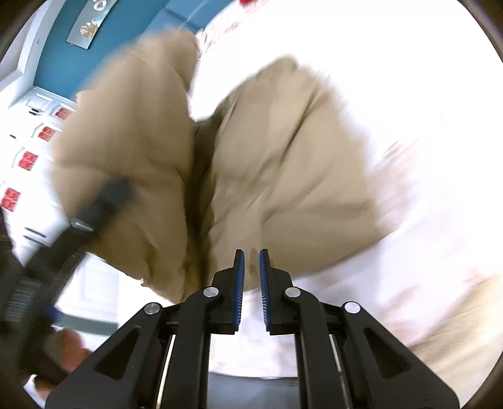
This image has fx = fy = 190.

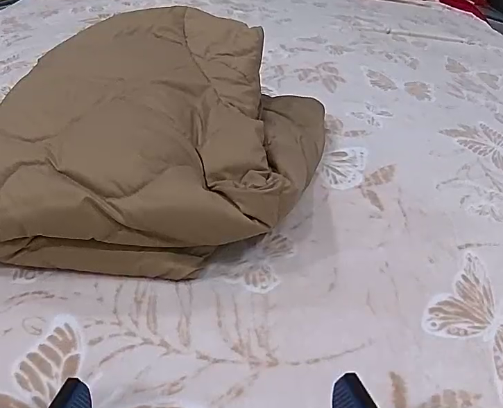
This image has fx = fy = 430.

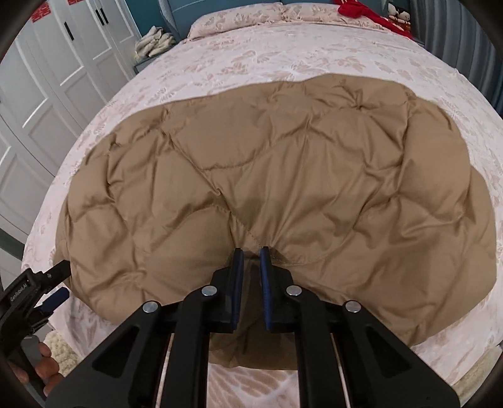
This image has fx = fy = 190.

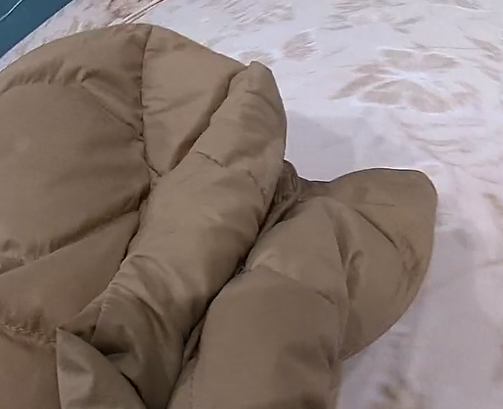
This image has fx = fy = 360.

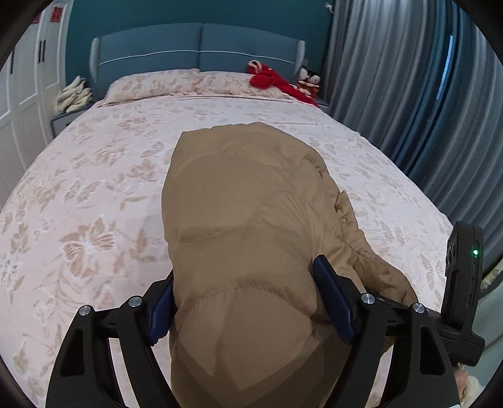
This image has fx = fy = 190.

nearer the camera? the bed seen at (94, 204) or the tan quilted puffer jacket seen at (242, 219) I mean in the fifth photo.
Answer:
The nearer one is the tan quilted puffer jacket.
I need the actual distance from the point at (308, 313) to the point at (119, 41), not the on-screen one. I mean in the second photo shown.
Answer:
They're about 31.3 centimetres apart.
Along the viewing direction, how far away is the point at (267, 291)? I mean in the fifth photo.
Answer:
About 9.0 centimetres from the camera.
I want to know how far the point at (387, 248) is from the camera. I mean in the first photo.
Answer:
I'd estimate 12.3 centimetres.
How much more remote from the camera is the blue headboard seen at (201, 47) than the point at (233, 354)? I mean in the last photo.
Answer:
The blue headboard seen at (201, 47) is farther by 104.9 centimetres.
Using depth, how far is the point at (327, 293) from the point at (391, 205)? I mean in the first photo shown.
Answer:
9.0 centimetres
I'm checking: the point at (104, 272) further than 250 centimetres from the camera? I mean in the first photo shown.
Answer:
no
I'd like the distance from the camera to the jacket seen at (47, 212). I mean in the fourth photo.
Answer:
The depth is 11.2 centimetres.
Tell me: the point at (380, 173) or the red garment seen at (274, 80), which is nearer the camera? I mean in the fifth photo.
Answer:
The point at (380, 173), by the look of it.
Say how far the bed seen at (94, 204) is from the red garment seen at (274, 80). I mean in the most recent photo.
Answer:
About 137.4 centimetres, straight-line.
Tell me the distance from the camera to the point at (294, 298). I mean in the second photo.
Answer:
Its depth is about 29.6 centimetres.
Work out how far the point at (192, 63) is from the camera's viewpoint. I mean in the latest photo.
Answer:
That's 117.7 centimetres.
